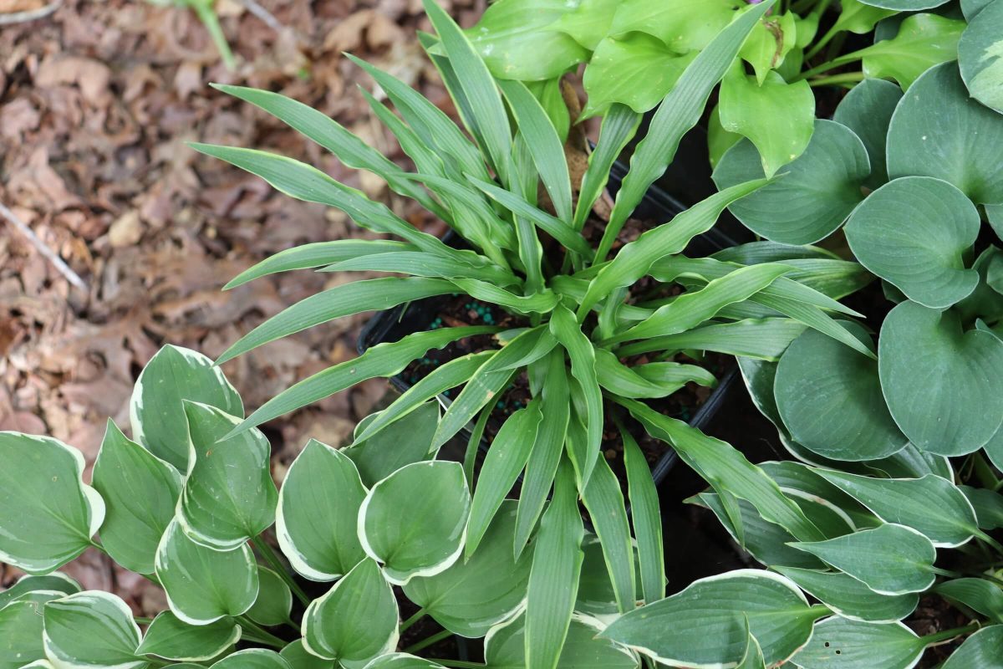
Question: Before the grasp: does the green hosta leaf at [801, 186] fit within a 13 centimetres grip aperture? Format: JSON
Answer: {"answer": true}

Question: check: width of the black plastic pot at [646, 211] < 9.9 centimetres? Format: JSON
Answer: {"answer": false}

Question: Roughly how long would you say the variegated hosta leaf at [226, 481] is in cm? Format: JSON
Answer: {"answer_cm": 5.6}

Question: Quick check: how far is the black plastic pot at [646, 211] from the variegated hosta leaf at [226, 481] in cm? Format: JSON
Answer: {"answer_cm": 24.4}

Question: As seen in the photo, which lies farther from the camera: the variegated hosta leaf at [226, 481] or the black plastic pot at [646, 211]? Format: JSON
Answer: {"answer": "black plastic pot"}

